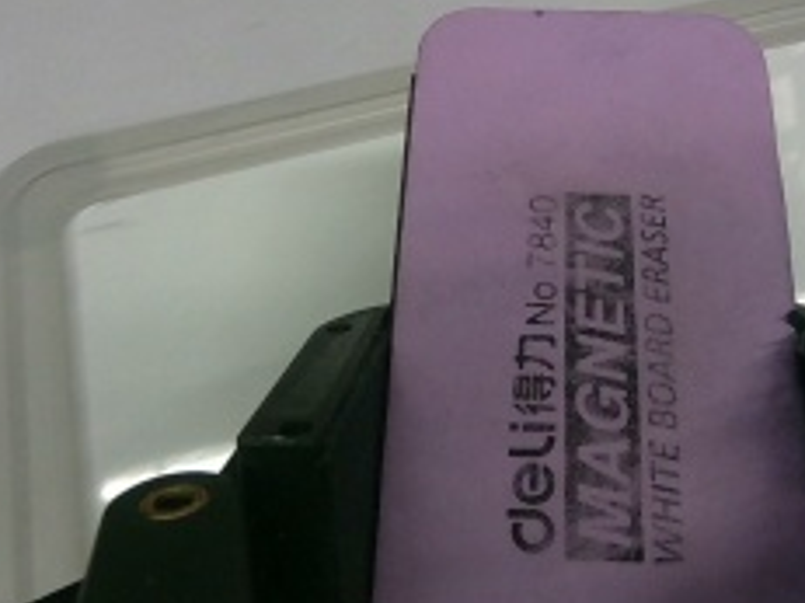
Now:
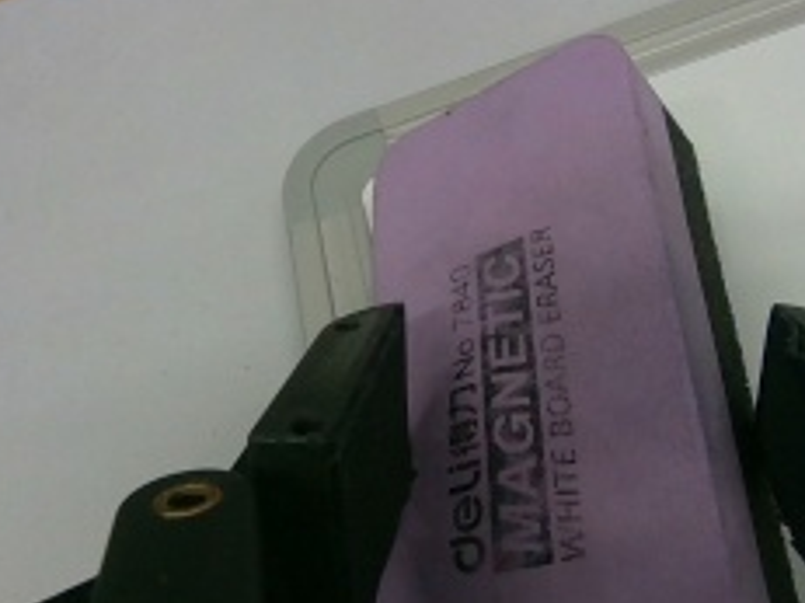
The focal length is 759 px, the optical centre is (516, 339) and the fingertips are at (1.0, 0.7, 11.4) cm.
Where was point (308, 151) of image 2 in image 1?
[12, 173]
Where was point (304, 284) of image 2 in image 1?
out of view
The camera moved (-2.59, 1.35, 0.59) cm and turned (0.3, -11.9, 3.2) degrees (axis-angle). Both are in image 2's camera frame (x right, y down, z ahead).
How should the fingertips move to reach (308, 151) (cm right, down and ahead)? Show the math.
In image 1: (12, 173)
Lens distortion: small
Corrected for the turn = (12, 173) rotated by (-0.3, 11.9, -3.2) degrees = (207, 216)
Disparity in x = 207 - 308 = -101 px
Pixels from centre = 207 - 516 = -309 px
Depth = (focal length * move right - pixels from centre * move ahead) / disparity = (759 * (-2.59) - (-309) * 0.59) / (-101) = (-1965.81 - (-182.31)) / (-101) = -1783.5 / (-101) = 17.7 cm
Right of the camera = (x - centre x) * depth / focal length = (308 - 516) * 17.7 / 759 = -4.9 cm
Down from the camera = (y - centre y) * depth / focal length = (151 - 339) * 17.7 / 759 = -4.4 cm
Offset = (right, down, depth) - fingertips = (-4.9, -4.4, 17.7) - (1.0, 0.7, 11.4) = (-5.9, -5.1, 6.3) cm
If I closed now, would that point be between the fingertips? no
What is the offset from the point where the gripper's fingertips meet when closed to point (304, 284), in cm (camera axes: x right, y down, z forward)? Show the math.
In image 1: out of view, so can't triangulate
Depth by eye: about 15.9 cm
Right of the camera = (x - centre x) * depth / focal length = (304 - 516) * 15.9 / 759 = -4.4 cm
Down from the camera = (y - centre y) * depth / focal length = (284 - 339) * 15.9 / 759 = -1.2 cm
Offset = (right, down, depth) - fingertips = (-4.4, -1.2, 15.9) - (1.0, 0.7, 11.4) = (-5.4, -1.9, 4.5) cm
If I closed now, would that point be between the fingertips? no
